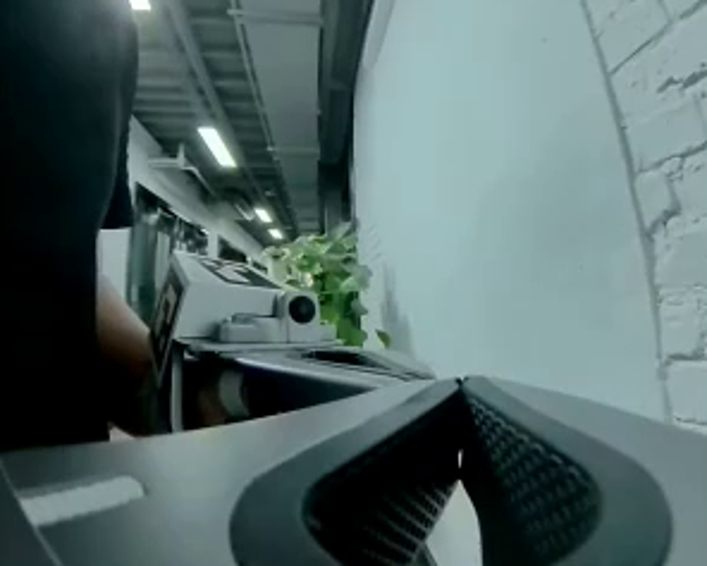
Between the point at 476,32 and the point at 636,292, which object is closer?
the point at 636,292

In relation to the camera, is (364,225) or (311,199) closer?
(364,225)

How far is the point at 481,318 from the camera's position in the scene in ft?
2.315

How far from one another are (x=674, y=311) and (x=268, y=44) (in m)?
2.781

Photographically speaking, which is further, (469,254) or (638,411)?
(469,254)

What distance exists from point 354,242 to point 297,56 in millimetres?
1659

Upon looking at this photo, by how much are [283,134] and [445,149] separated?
3048 mm

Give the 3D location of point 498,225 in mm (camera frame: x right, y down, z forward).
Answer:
(249, -97, 590)

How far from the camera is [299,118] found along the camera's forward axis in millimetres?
3199

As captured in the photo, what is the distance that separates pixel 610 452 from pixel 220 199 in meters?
6.061

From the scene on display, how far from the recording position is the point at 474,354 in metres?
0.765

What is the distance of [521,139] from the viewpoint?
1.568 feet

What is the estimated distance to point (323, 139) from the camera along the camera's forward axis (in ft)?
12.004

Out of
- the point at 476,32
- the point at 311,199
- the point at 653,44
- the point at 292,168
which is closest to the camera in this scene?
the point at 653,44

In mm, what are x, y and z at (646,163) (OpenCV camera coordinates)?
(276, -109, 256)

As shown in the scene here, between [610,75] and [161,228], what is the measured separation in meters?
5.158

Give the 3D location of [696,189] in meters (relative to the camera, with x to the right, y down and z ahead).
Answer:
(0.284, -0.069, 0.206)

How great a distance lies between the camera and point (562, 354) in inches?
17.36

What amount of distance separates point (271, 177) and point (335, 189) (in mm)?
1055

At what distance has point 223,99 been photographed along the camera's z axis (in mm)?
3191

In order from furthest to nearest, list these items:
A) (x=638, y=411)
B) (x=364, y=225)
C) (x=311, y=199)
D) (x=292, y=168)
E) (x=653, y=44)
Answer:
(x=311, y=199) > (x=292, y=168) > (x=364, y=225) > (x=638, y=411) > (x=653, y=44)

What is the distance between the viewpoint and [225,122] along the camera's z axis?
3.580m

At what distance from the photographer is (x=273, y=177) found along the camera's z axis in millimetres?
4876
